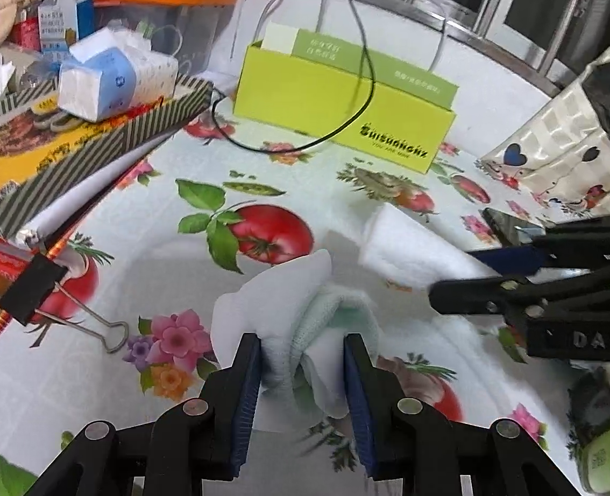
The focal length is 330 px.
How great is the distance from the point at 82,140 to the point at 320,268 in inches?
12.23

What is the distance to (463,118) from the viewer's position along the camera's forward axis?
528 mm

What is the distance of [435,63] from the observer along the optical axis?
47.8cm

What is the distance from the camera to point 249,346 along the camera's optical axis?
10.6 cm

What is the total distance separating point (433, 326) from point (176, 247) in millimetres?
195

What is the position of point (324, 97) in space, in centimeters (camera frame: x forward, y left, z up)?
(37.3, -2.4, 18.2)

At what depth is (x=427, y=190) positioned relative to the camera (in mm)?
389

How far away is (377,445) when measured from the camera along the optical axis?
6.8 cm

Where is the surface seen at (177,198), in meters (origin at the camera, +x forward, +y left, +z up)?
(0.252, 0.103, 0.040)

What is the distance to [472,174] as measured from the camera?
49.9 centimetres

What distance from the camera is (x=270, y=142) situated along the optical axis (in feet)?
1.194

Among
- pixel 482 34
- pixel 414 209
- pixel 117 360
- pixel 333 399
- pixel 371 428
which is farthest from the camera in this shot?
pixel 482 34

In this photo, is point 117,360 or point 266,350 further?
point 117,360

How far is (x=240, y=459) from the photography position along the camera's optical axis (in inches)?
2.77

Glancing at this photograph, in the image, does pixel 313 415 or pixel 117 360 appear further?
pixel 117 360

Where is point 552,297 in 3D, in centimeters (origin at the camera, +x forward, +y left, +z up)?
(10.5, -9.9, -1.8)

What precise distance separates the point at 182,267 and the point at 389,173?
28.0 centimetres

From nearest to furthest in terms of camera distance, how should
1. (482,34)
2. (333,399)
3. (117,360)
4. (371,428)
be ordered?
1. (371,428)
2. (333,399)
3. (117,360)
4. (482,34)

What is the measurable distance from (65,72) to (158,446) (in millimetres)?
406

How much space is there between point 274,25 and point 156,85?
0.161 metres

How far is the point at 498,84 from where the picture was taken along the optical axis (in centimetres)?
46.7

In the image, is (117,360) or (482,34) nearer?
(117,360)

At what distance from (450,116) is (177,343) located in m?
0.388
